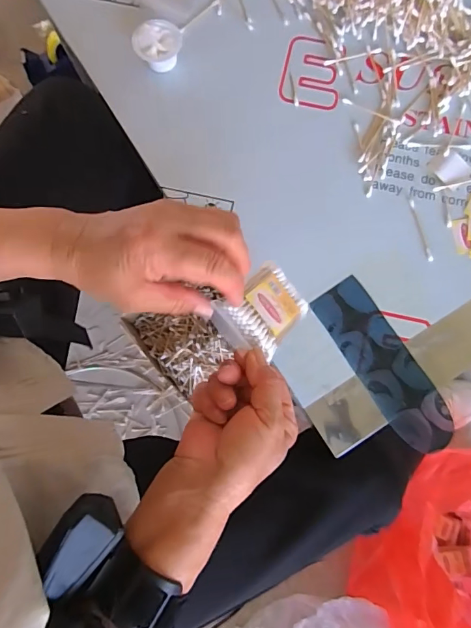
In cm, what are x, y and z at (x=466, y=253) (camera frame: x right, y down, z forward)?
(25.2, -6.6, 45.9)

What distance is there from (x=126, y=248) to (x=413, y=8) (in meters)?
0.470

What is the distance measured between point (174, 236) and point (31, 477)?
0.190 metres

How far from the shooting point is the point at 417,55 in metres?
0.504

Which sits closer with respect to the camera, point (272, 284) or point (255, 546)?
point (272, 284)

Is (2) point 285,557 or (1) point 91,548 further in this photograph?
(2) point 285,557

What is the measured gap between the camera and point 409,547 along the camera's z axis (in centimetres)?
63.8

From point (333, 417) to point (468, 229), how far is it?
254 mm

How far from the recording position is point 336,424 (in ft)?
1.416

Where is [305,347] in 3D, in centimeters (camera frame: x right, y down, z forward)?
(7.2, 3.5, 43.9)

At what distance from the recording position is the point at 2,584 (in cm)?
21.5

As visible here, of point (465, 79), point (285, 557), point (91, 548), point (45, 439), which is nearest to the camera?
point (91, 548)

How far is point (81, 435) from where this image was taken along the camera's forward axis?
1.181 feet

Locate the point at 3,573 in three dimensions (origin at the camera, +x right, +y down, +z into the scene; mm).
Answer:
(-113, 128, 220)

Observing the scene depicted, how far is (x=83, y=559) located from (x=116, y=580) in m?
0.024

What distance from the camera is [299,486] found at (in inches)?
16.26

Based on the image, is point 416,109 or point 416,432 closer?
point 416,432

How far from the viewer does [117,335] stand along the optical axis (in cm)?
91.8

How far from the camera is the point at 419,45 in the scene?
0.501 m

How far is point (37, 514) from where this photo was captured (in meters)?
0.298

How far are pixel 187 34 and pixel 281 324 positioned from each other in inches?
15.58

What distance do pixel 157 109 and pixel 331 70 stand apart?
0.728ft

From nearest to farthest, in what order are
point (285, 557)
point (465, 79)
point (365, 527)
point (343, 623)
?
1. point (285, 557)
2. point (365, 527)
3. point (465, 79)
4. point (343, 623)
